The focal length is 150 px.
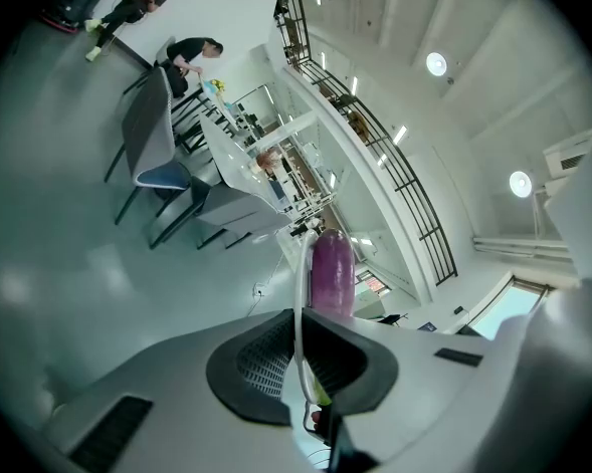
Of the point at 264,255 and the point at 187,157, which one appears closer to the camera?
the point at 187,157

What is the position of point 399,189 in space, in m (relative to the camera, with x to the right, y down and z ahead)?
(2.424, -1.105, 3.095)

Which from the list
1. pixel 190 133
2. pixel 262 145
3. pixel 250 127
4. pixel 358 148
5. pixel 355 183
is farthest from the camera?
pixel 250 127

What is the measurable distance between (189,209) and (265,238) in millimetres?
2373

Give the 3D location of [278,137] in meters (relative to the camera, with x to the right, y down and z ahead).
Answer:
(-0.419, -2.472, 3.370)

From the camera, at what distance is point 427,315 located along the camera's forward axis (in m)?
2.448

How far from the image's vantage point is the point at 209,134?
710 millimetres

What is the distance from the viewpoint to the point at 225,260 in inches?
60.27

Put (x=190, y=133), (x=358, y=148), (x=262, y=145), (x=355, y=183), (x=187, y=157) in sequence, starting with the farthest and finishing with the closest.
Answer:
(x=355, y=183), (x=262, y=145), (x=358, y=148), (x=187, y=157), (x=190, y=133)

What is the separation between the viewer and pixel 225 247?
164.0cm

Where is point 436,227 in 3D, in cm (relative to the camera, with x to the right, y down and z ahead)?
(338.8, -21.4, 291.1)

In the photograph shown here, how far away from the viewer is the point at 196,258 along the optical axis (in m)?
1.158

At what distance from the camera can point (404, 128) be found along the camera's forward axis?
13.102ft

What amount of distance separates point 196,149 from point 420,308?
5.355 metres

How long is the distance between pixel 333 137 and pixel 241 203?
3.485m

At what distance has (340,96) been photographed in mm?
3327

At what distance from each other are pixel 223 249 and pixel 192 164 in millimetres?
1328

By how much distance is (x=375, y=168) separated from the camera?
2.960m

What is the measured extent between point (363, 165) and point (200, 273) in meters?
3.556

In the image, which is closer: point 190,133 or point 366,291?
point 190,133

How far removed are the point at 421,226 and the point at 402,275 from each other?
1.866 m

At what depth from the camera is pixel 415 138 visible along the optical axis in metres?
3.721

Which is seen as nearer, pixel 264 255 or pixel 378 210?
pixel 264 255
